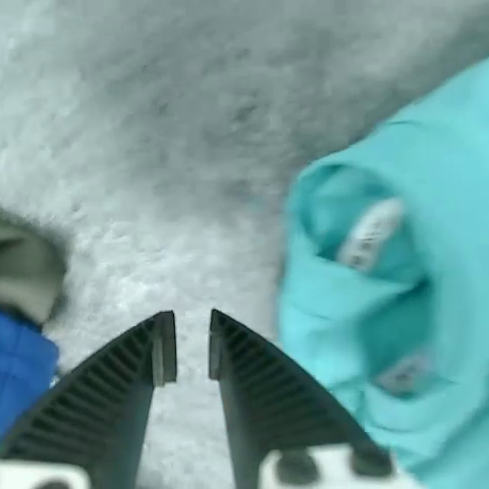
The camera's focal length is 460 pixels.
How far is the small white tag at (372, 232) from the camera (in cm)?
14.9
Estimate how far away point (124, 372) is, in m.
0.103
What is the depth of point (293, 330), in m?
0.158
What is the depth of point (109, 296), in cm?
16.8
